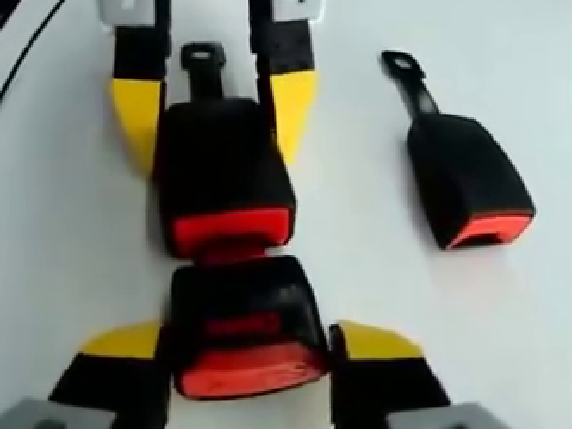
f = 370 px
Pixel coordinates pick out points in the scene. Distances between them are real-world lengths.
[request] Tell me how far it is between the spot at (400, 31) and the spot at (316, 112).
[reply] They're about 146 mm apart.
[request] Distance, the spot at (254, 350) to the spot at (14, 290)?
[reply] About 108 mm.
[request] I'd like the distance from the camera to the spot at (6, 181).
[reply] Approximately 148 mm.
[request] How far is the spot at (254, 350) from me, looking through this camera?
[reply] 106 mm from the camera.
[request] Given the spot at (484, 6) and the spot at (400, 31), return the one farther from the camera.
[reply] The spot at (484, 6) is further away.
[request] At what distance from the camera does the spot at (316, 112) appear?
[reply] I'd estimate 203 mm.
